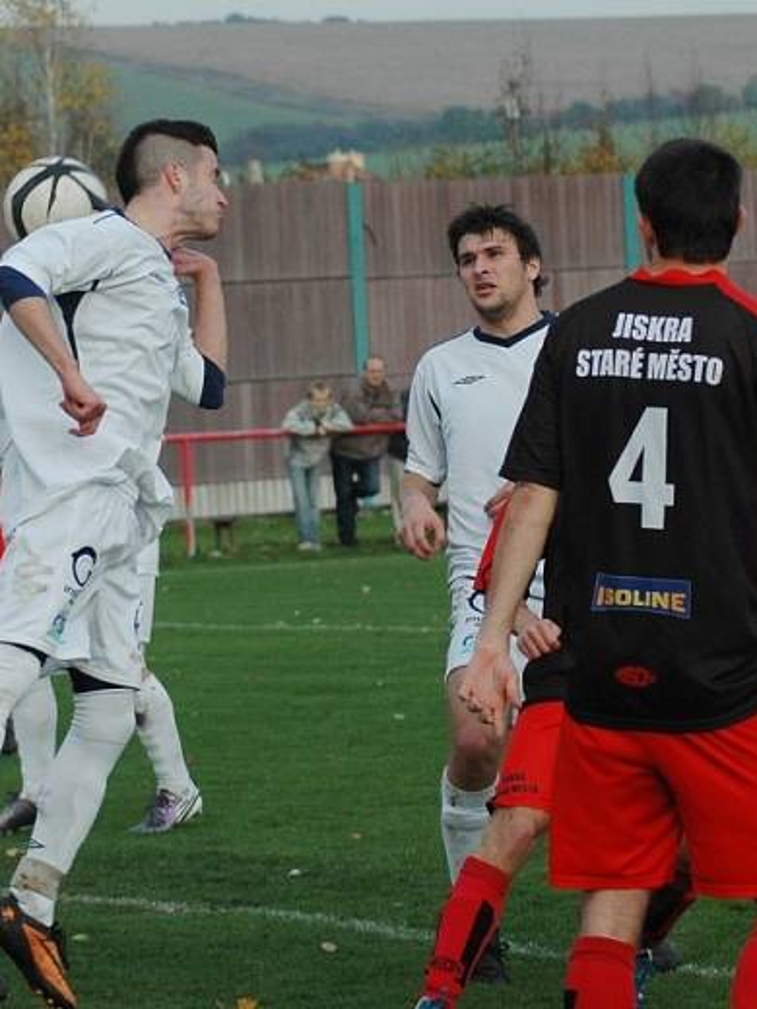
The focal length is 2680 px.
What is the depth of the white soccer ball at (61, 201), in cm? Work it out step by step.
Edge pixels: (3, 215), (103, 181)
Actual span ≈ 34.6 cm
Span in the image = √((103 - 3)² + (215 - 181)²) = 106 px
Distance from the camera = focal length × actual span / span in the image = 2680 × 34.6 / 106 = 874.8 cm
